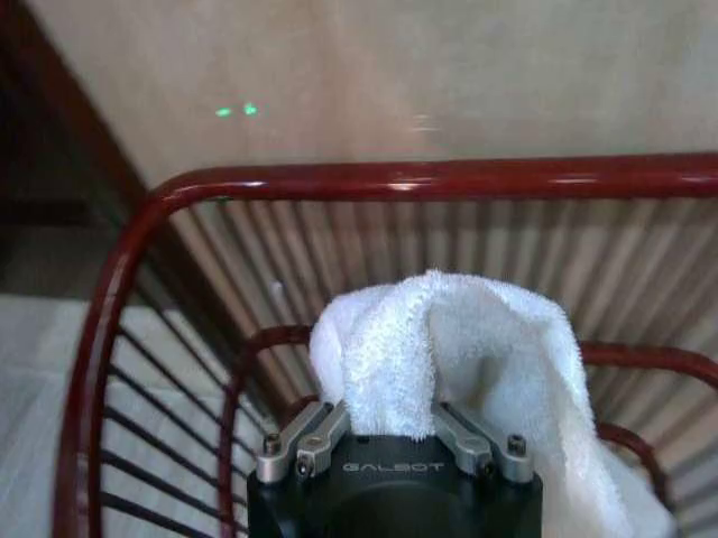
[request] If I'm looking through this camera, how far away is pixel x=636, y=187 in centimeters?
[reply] 19.9 centimeters
